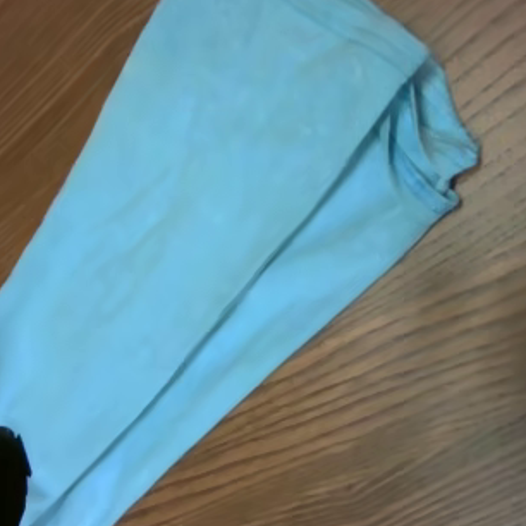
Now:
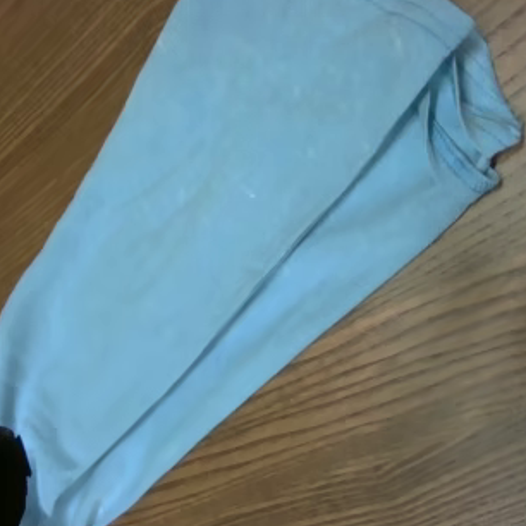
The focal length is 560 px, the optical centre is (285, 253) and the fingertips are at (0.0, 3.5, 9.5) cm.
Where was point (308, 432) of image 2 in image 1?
[280, 453]
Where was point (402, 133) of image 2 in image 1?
[365, 156]
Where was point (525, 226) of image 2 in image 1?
[485, 244]
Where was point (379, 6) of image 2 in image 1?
[338, 34]
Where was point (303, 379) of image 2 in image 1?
[273, 400]
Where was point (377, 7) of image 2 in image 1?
[337, 35]
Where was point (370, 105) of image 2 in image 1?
[332, 131]
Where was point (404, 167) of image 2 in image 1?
[367, 189]
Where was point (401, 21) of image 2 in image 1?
[360, 49]
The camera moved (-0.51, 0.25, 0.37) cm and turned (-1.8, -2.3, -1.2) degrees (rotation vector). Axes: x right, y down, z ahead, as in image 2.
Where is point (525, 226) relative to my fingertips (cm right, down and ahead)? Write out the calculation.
Match in image 1: (485, 244)
Lens distortion: small
Corrected for the turn = (485, 244) rotated by (1.8, 2.3, 1.2) degrees = (511, 231)
Parallax in x = 511 - 525 = -14 px
Pixels from centre = 511 - 285 = 226 px
Depth = (focal length * move right - pixels from centre * move ahead) / parallax = (560 * (-0.51) - 226 * 0.37) / (-14) = (-285.6 - 83.62) / (-14) = -369.22 / (-14) = 26.4 cm
Right of the camera = (x - centre x) * depth / focal length = (525 - 285) * 26.4 / 560 = 11.3 cm
Down from the camera = (y - centre y) * depth / focal length = (226 - 253) * 26.4 / 560 = -1.3 cm
From the fingertips = (right, down, depth) - fingertips = (11.3, -1.3, 26.4) - (0.0, 3.5, 9.5) = (11.3, -4.8, 16.9) cm
Between the fingers? no
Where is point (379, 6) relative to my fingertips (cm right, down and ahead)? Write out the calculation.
Match in image 1: (338, 34)
Lens distortion: small, but the point shifts too little to triangulate reliably
Estimated depth ~ 27.2 cm
Right of the camera = (x - centre x) * depth / focal length = (379 - 285) * 27.2 / 560 = 4.6 cm
Down from the camera = (y - centre y) * depth / focal length = (6 - 253) * 27.2 / 560 = -12.0 cm
From the fingertips = (right, down, depth) - fingertips = (4.6, -12.0, 27.2) - (0.0, 3.5, 9.5) = (4.6, -15.5, 17.7) cm
Between the fingers? no
